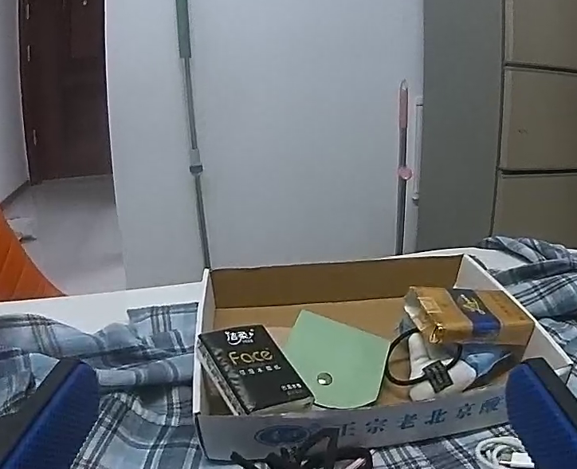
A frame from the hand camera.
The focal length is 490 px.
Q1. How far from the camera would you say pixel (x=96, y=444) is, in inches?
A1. Roughly 10.2 in

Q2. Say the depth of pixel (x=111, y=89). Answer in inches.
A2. Roughly 51.3 in

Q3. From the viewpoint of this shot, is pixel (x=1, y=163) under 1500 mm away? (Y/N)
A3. N

